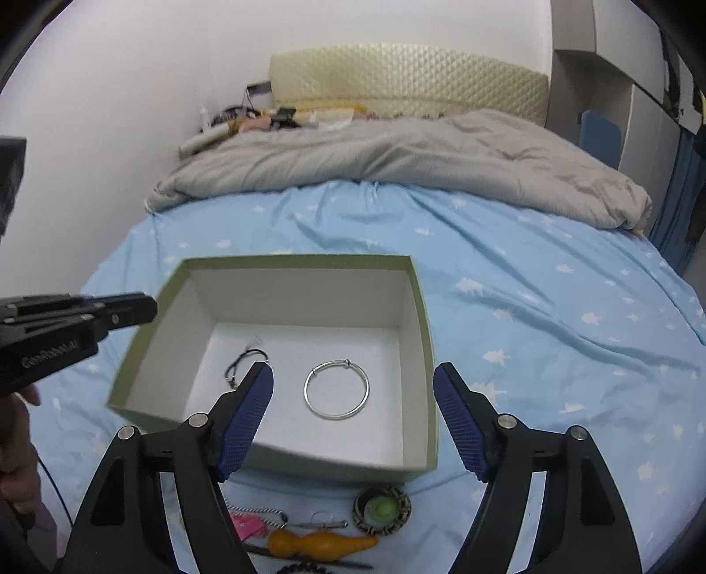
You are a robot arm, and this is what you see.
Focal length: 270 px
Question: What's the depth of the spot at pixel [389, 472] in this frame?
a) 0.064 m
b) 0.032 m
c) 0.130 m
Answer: c

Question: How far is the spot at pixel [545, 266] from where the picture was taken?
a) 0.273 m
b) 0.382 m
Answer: b

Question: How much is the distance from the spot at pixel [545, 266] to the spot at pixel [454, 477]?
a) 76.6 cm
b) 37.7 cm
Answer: b

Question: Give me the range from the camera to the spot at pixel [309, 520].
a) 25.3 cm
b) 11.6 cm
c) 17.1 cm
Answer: c

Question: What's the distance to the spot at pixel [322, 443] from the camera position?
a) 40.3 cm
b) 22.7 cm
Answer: b

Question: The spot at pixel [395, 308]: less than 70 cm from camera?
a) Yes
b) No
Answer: a

